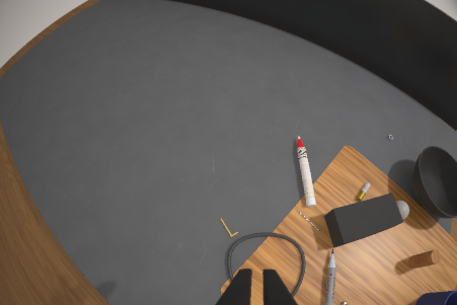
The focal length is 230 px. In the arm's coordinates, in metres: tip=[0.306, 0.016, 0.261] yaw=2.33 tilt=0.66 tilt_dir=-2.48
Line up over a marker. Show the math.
Marker: at (329, 294)
Going straight down, the gripper lands at: (244, 277)
Gap right in the image: about 0.137 m
Gap up in the image: about -0.030 m
Image right, in the arm's axes = (cos(yaw), sin(yaw)) = (cos(2.33), sin(2.33)) = (-0.688, 0.725)
Image up, in the arm's axes = (-sin(yaw), cos(yaw)) = (-0.725, -0.688)
Move = gap right * image right + gap up * image up = 0.137 * (-0.688, 0.725) + (-0.030) * (-0.725, -0.688) = (-0.073, 0.120) m
Target = tip + move = (0.306, 0.016) + (-0.073, 0.120) = (0.233, 0.136) m
Distance to move = sqrt((-0.073)^2 + 0.120^2) = 0.140 m
Lined up to begin with (within 0.02 m)? 0.140 >= 0.02, so no
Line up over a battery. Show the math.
Battery: at (363, 192)
Going straight down, the gripper lands at: (244, 277)
Gap right in the image: about 0.222 m
Gap up in the image: about 0.152 m
Image right, in the arm's axes = (cos(yaw), sin(yaw)) = (cos(2.33), sin(2.33)) = (-0.688, 0.725)
Image up, in the arm's axes = (-sin(yaw), cos(yaw)) = (-0.725, -0.688)
Move = gap right * image right + gap up * image up = 0.222 * (-0.688, 0.725) + 0.152 * (-0.725, -0.688) = (-0.263, 0.056) m
Target = tip + move = (0.306, 0.016) + (-0.263, 0.056) = (0.043, 0.072) m
Distance to move = sqrt((-0.263)^2 + 0.056^2) = 0.269 m
Lined up to begin with (within 0.02 m)? 0.269 >= 0.02, so no
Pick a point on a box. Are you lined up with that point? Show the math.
Box: at (363, 219)
Going straight down, the gripper lands at: (244, 277)
Gap right in the image: about 0.191 m
Gap up in the image: about 0.088 m
Image right, in the arm's axes = (cos(yaw), sin(yaw)) = (cos(2.33), sin(2.33)) = (-0.688, 0.725)
Image up, in the arm's axes = (-sin(yaw), cos(yaw)) = (-0.725, -0.688)
Move = gap right * image right + gap up * image up = 0.191 * (-0.688, 0.725) + 0.088 * (-0.725, -0.688) = (-0.195, 0.078) m
Target = tip + move = (0.306, 0.016) + (-0.195, 0.078) = (0.111, 0.094) m
Distance to move = sqrt((-0.195)^2 + 0.078^2) = 0.210 m
Lined up (within 0.02 m)? 0.210 >= 0.02, so no
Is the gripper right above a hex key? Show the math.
Hex key: at (227, 229)
Going straight down, the gripper lands at: (244, 277)
Gap right in the image: about -0.031 m
Gap up in the image: about 0.079 m
Image right, in the arm's axes = (cos(yaw), sin(yaw)) = (cos(2.33), sin(2.33)) = (-0.688, 0.725)
Image up, in the arm's axes = (-sin(yaw), cos(yaw)) = (-0.725, -0.688)
Move = gap right * image right + gap up * image up = -0.031 * (-0.688, 0.725) + 0.079 * (-0.725, -0.688) = (-0.036, -0.077) m
Target = tip + move = (0.306, 0.016) + (-0.036, -0.077) = (0.270, -0.061) m
Distance to move = sqrt((-0.036)^2 + (-0.077)^2) = 0.085 m
Lined up (within 0.02 m)? 0.085 >= 0.02, so no
